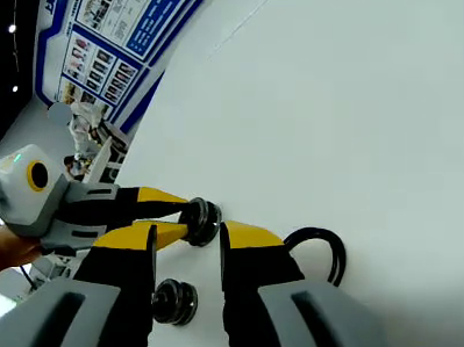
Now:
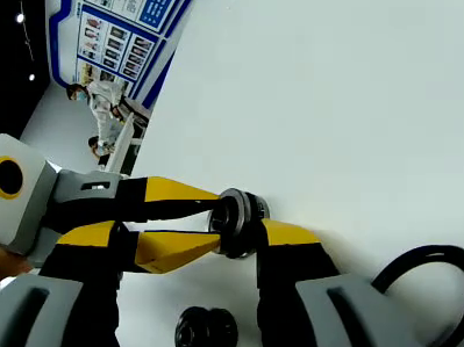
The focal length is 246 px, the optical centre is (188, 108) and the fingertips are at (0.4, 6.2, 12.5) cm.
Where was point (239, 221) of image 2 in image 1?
[200, 218]
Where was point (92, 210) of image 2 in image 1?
[96, 208]
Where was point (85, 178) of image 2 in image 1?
[89, 185]
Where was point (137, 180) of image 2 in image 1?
[132, 188]
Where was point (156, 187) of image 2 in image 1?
[145, 194]
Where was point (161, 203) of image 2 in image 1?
[147, 203]
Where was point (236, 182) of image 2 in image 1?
[201, 192]
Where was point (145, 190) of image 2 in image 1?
[138, 196]
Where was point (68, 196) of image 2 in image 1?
[76, 198]
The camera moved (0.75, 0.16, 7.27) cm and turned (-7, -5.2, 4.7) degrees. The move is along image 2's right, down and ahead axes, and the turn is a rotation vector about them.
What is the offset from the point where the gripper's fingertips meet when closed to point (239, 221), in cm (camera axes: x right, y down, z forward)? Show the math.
Same point in image 1: (200, 218)
Lens distortion: noticeable, but triangulation still works here
Without the rotation = (200, 218) rotated by (7, 5.2, -4.7) degrees = (229, 182)
Parallax in y = 182 - 221 = -39 px
Pixels from centre = 182 - 108 = 74 px
Depth = (focal length * move down - pixels from centre * move ahead) / parallax = (246 * 0.16 - 74 * 7.27) / (-39) = (39.36 - 537.98) / (-39) = -498.62 / (-39) = 12.8 cm
Right of the camera ~ 2.9 cm
Down from the camera ~ 6.5 cm
Offset = (right, down, depth) - fingertips = (2.9, 6.5, 12.8) - (0.4, 6.2, 12.5) = (2.5, 0.3, 0.3) cm
Between the fingers? maybe
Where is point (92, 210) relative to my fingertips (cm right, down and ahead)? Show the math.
Same point in image 1: (96, 208)
Lens distortion: noticeable, but triangulation still works here
Without the rotation = (96, 208) rotated by (7, 5.2, -4.7) degrees = (131, 178)
Parallax in x = 131 - 92 = 39 px
Pixels from centre = 131 - 188 = -57 px
Depth = (focal length * move right - pixels from centre * move ahead) / parallax = (246 * 0.75 - (-57) * 7.27) / 39 = (184.5 - (-414.39)) / 39 = 598.89 / 39 = 15.4 cm
Right of the camera ~ -6.7 cm
Down from the camera ~ 7.2 cm
Offset = (right, down, depth) - fingertips = (-6.7, 7.2, 15.4) - (0.4, 6.2, 12.5) = (-7.1, 1.0, 2.9) cm
Between the fingers? no
